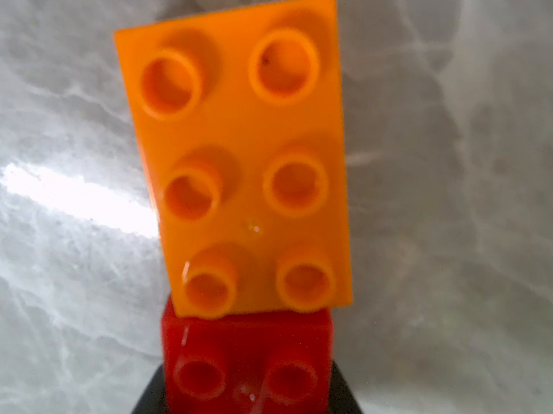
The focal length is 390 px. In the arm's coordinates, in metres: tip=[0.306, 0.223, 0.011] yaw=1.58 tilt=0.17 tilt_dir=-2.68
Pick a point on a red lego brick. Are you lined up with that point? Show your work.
Red lego brick: pixel (247, 396)
Spot straight below the gripper: (236, 386)
Gap right in the image ≈ 0.003 m
Gap up in the image ≈ 0.015 m (measured parallel to the ground, though from here the point appears below the landing spot)
Image right, in the arm's axes = (cos(yaw), sin(yaw)) = (cos(1.58), sin(1.58)) = (-0.009, 1.000)
Image up, in the arm's axes = (-sin(yaw), cos(yaw)) = (-1.000, -0.009)
Move = gap right × image right + gap up × image up = 0.003 × (-0.009, 1.000) + 0.015 × (-1.000, -0.009) = (-0.015, 0.003) m
Goal = tip + move = (0.306, 0.223) + (-0.015, 0.003) = (0.291, 0.226) m
Distance to move = √((-0.015)² + 0.003²) = 0.015 m
Lined up (within 0.02 m)? 0.015 < 0.02, so yes
